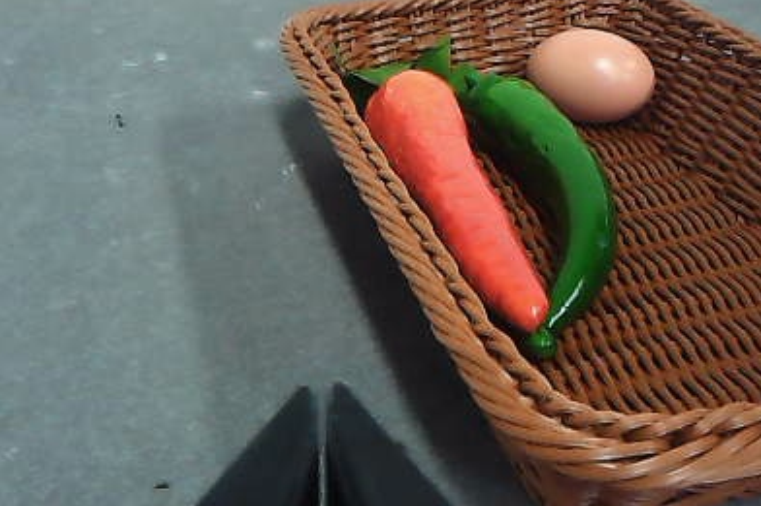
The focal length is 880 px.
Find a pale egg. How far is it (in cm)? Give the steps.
Position in the image: (593, 74)
Opposite edges: (553, 35), (635, 112)
Size in the image = sqrt((635 - 553)**2 + (112 - 35)**2) = 112 px
Actual size ~ 5.4 cm
Distance from the camera = focal length * actual size / size in the image = 880 * 5.4 / 112 = 42.4 cm
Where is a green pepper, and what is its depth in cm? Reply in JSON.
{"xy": [563, 189], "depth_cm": 33.5}
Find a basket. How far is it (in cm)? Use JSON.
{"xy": [464, 355], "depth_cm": 22.0}
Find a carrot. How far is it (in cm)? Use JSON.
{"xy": [455, 192], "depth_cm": 32.1}
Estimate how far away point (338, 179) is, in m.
0.418
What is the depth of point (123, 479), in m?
0.269
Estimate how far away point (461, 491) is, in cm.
26.2
